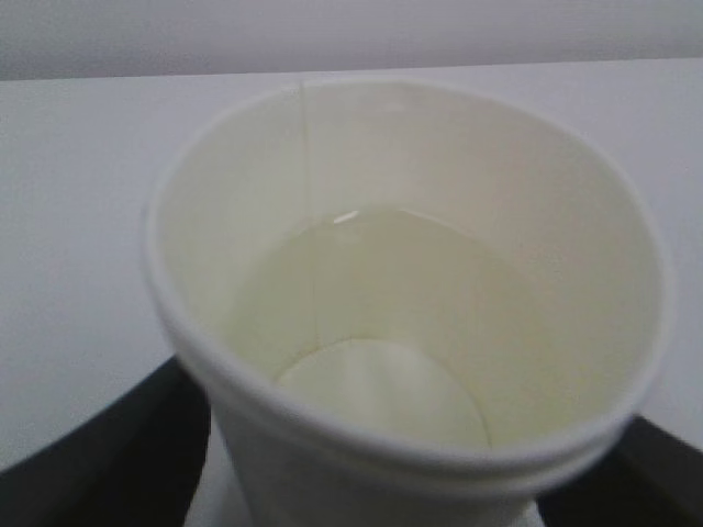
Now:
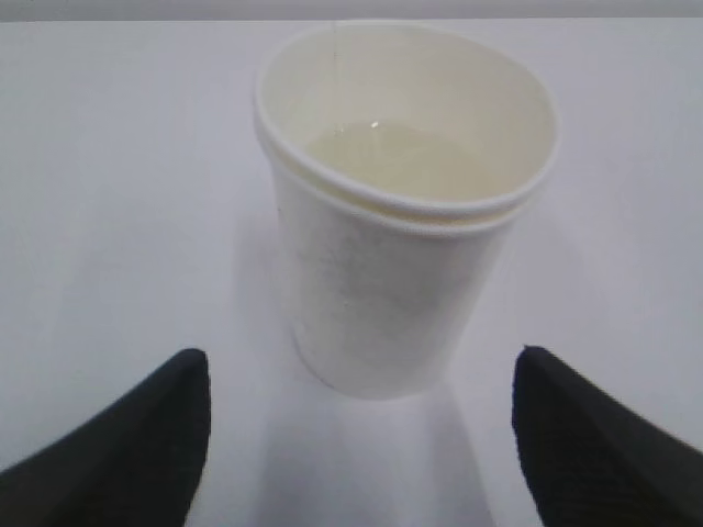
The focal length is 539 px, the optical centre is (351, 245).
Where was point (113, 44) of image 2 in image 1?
[78, 101]
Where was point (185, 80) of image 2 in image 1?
[153, 141]
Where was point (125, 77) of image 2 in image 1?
[85, 138]
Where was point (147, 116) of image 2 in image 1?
[102, 185]
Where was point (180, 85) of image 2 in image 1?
[147, 146]
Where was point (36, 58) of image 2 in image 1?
out of view
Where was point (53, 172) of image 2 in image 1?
out of view
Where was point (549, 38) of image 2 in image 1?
[572, 87]
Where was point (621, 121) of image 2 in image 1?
[666, 183]
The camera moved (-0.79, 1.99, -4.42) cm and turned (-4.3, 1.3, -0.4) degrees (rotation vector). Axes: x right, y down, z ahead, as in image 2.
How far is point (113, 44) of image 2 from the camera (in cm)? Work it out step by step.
Match in image 1: (78, 101)
Lens distortion: small
Corrected for the turn = (78, 101) rotated by (4.3, -1.3, 0.4) degrees = (57, 53)
Shift in x = 57 - 113 = -56 px
Pixels from centre = 57 - 351 = -294 px
Depth = (focal length * move right - pixels from centre * move ahead) / shift = (539 * (-0.79) - (-294) * (-4.42)) / (-56) = (-425.81 - 1299.48) / (-56) = -1725.29 / (-56) = 30.8 cm
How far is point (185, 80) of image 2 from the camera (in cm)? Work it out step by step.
Match in image 1: (153, 141)
Lens distortion: small
Corrected for the turn = (153, 141) rotated by (4.3, -1.3, 0.4) degrees = (136, 96)
Shift in x = 136 - 185 = -49 px
Pixels from centre = 136 - 351 = -215 px
Depth = (focal length * move right - pixels from centre * move ahead) / shift = (539 * (-0.79) - (-215) * (-4.42)) / (-49) = (-425.81 - 950.3) / (-49) = -1376.11 / (-49) = 28.1 cm
